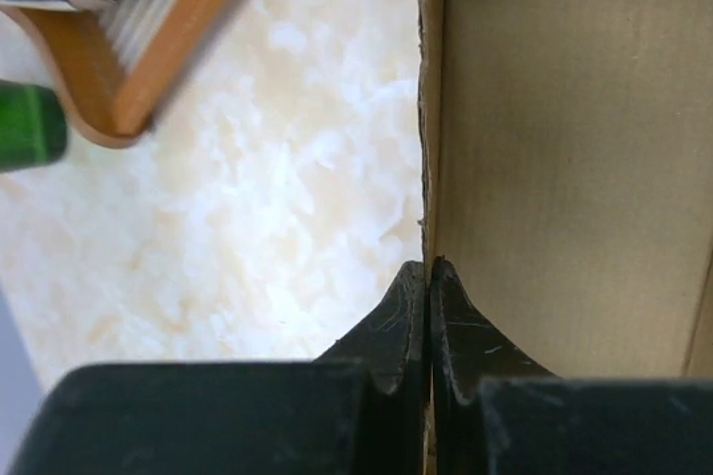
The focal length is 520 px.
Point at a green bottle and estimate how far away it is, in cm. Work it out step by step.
Location: (31, 128)
Edges: (31, 85), (31, 166)
Apparent size = 166 - 85 = 81 px
Actual size ~ 5.8 cm
Distance from the camera = focal length * actual size / apparent size = 520 * 5.8 / 81 = 37.2 cm
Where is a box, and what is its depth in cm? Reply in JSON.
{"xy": [633, 73], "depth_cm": 14.3}
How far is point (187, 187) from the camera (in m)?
0.31
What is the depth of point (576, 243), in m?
0.16
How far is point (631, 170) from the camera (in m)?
0.15
